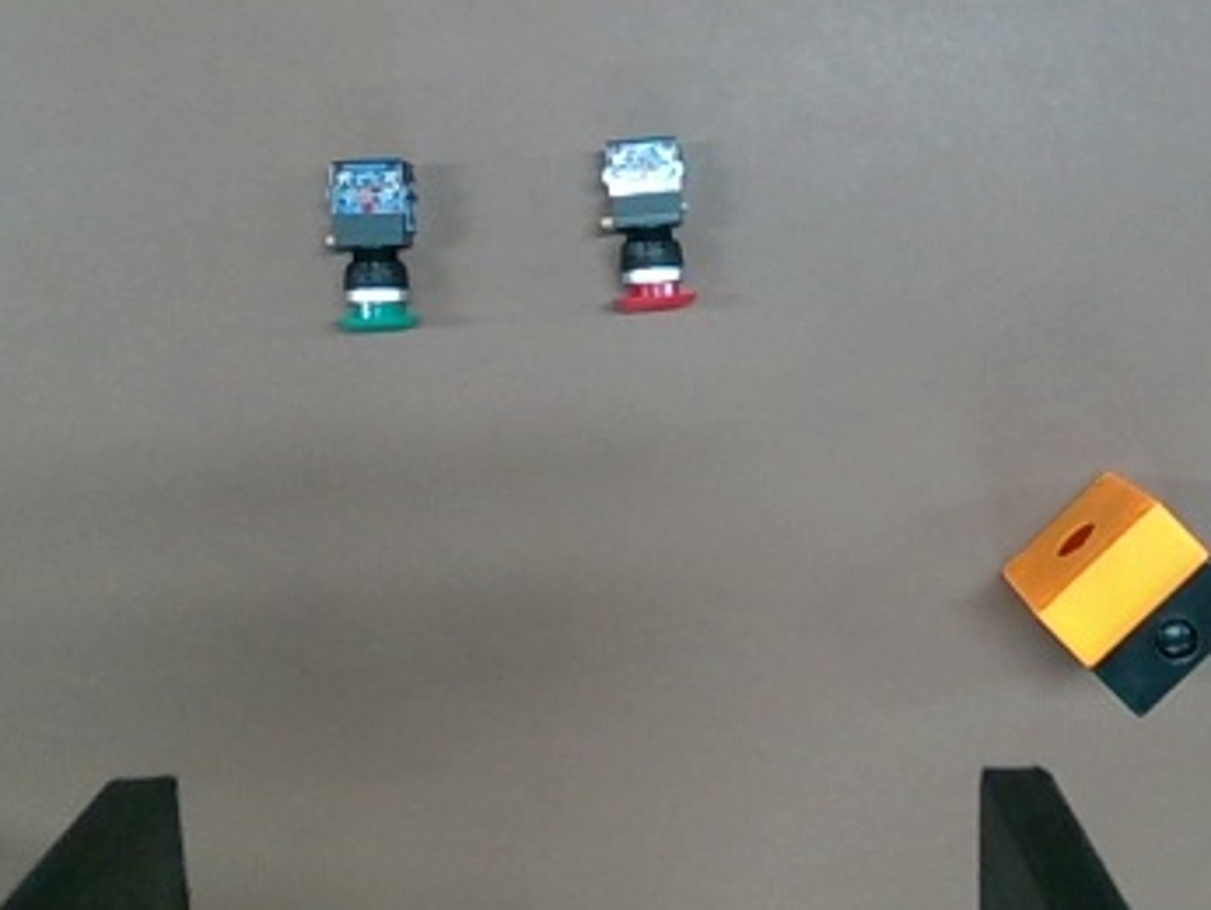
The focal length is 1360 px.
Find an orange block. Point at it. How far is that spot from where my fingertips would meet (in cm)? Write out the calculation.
Where the fingertips would meet: pixel (584, 796), depth ≈ 16.4 cm
Orange block: pixel (1111, 558), depth ≈ 57.8 cm
Ahead = object depth - fingertip depth = 57.8 - 16.4 = 41.4 cm
Right of the fingertips ≈ 19.8 cm
Down from the fingertips ≈ 5.0 cm
Distance = √(ahead² + right² + down²) = √(41.4² + 19.8² + 5.0²) = 46.2 cm
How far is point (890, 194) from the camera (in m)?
0.644
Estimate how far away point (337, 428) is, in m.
0.660
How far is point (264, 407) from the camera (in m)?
0.660
